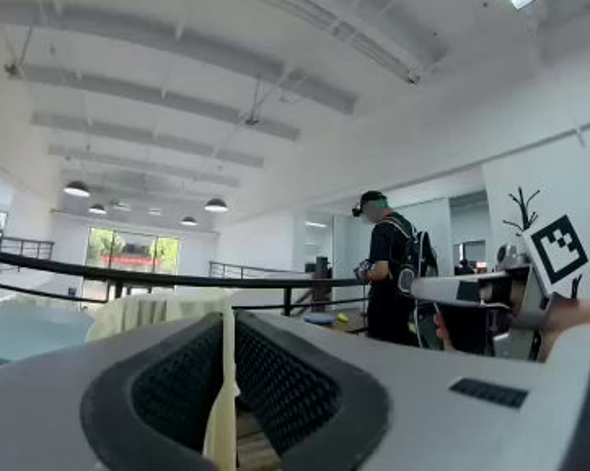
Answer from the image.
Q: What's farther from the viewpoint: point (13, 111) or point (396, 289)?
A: Point (13, 111).
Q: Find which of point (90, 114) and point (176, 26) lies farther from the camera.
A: Point (90, 114) is farther.
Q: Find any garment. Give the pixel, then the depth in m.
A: (140, 312), 0.38m
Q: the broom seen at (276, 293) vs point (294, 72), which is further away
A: There isn't a broom in this view.
